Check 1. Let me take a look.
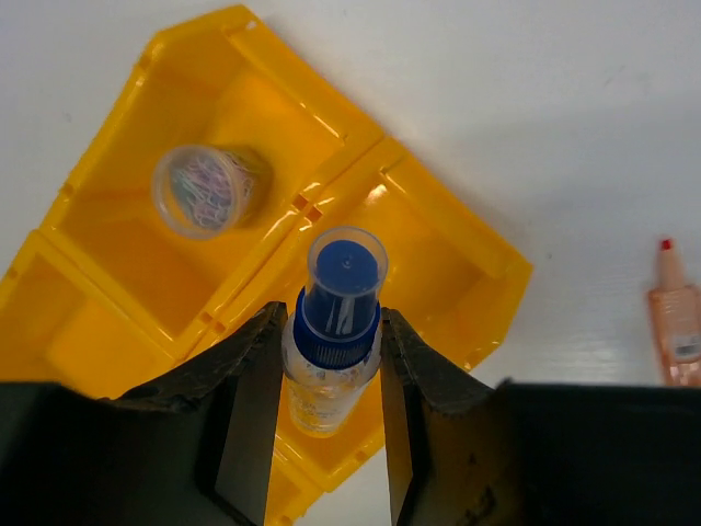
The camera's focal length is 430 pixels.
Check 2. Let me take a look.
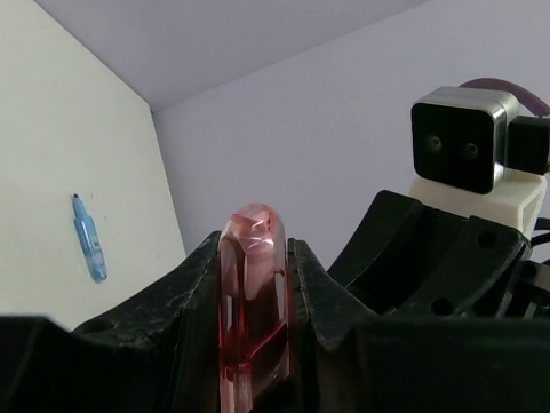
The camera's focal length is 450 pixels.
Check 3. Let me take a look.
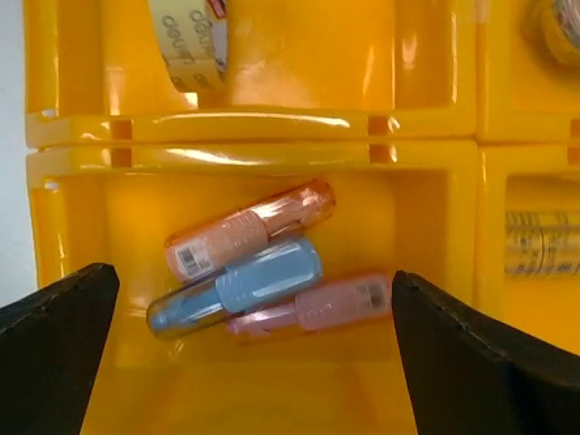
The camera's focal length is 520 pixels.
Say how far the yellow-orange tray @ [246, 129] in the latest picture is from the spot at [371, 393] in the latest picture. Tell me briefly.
12.9 cm or so.
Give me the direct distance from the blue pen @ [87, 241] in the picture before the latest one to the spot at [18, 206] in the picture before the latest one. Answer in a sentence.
That's roughly 10.1 cm.
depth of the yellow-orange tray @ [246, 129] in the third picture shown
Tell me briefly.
17.5 cm or so.
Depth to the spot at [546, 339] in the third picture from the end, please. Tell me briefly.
About 29.1 cm.
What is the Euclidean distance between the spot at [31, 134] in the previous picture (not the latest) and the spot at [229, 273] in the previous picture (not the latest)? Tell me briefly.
50.3 cm
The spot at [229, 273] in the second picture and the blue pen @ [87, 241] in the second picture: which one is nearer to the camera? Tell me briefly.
the spot at [229, 273] in the second picture
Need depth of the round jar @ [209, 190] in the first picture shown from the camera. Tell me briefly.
26.8 cm from the camera.
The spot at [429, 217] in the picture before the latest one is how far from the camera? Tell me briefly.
19.4 cm.
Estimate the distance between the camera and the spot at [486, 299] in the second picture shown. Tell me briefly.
Depth: 16.4 cm.
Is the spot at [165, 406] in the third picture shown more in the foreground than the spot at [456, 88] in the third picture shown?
no
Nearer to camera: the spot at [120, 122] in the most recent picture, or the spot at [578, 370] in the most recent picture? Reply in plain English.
The spot at [578, 370] in the most recent picture, by the look of it.
